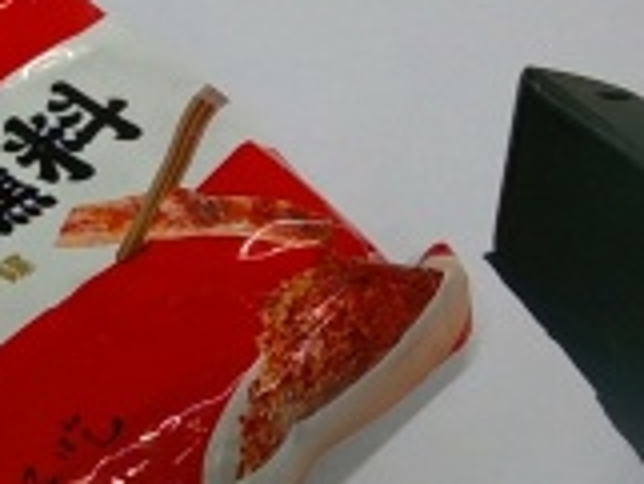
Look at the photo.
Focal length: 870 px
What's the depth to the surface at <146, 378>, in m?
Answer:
approximately 0.140 m
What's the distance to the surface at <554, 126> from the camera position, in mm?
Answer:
approximately 101 mm
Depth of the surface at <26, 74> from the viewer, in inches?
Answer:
approximately 7.6 in
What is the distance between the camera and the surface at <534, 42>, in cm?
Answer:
approximately 23.9 cm
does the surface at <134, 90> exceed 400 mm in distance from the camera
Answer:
no
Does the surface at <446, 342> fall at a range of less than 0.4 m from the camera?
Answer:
yes
